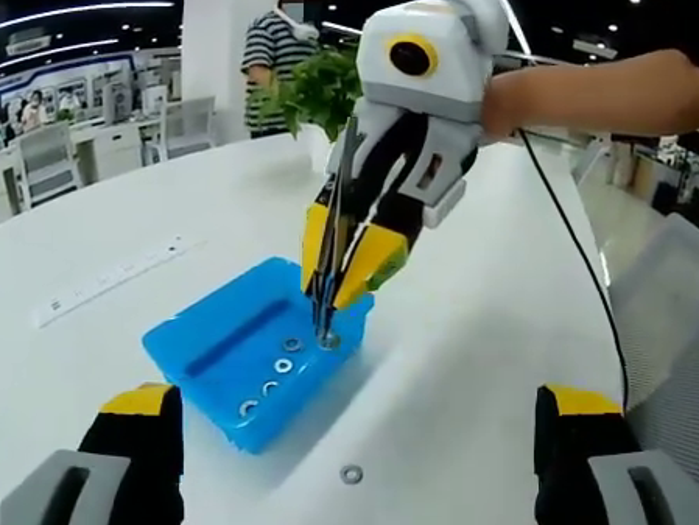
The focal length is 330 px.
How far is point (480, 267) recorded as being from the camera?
1.427 feet

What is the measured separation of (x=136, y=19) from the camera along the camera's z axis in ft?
10.26

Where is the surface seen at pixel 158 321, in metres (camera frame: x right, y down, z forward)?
(-0.205, 0.066, 0.306)

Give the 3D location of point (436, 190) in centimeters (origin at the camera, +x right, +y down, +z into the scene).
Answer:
(4.6, -3.8, 16.7)

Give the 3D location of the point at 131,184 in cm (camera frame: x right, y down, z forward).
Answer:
(-57.8, -19.6, 71.4)

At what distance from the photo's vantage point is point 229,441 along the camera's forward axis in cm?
20.3

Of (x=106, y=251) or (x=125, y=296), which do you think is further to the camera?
(x=106, y=251)

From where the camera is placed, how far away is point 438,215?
0.17 meters

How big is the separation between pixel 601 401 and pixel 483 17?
0.18 meters

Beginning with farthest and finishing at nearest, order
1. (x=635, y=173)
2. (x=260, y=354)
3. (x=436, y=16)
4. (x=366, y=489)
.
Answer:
1. (x=635, y=173)
2. (x=260, y=354)
3. (x=366, y=489)
4. (x=436, y=16)

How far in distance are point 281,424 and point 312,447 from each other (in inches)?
1.10

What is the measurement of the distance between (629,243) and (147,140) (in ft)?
14.42

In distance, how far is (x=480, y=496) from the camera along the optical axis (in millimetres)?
170

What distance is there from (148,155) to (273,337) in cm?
253.6

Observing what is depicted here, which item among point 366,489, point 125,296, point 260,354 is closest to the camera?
point 366,489

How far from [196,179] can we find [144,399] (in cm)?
76.6

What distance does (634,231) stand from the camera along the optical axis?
2.58 meters

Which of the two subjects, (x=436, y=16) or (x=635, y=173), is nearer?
(x=436, y=16)

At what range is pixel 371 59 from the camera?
15.9cm

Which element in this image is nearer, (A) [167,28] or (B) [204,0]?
(B) [204,0]

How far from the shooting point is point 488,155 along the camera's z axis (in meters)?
1.18

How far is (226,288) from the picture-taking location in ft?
0.93

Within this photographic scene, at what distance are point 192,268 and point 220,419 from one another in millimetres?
277
